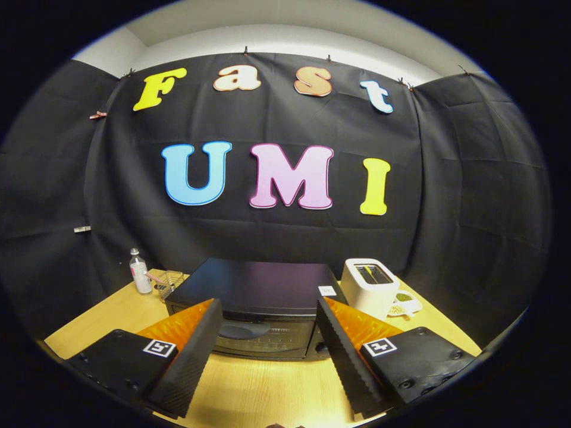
What's the depth of the spot at (354, 198) in this frame in millimeters? Answer: About 848mm.
Depth to the spot at (303, 300), please. (in millimeters) Answer: About 290mm.
Estimate depth: the toaster oven at (255, 309). (in millimeters) Answer: About 259mm.
Taking 900mm as the threshold, is the white toaster at (370, 285) beyond it from the camera? Answer: Nope.
